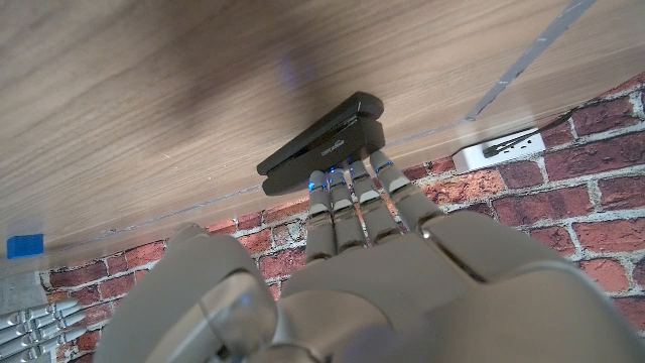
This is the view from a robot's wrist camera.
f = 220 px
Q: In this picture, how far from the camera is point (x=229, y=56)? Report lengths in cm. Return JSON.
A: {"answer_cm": 10.8}
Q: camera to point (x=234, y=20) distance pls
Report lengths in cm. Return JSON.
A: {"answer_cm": 9.2}
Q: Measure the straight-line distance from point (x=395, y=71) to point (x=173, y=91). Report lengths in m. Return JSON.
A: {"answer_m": 0.132}
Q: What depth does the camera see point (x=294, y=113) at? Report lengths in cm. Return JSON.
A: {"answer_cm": 16.4}
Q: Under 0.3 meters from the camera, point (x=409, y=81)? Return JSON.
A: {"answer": true}
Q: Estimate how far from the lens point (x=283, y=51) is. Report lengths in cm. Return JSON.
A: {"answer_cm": 11.2}
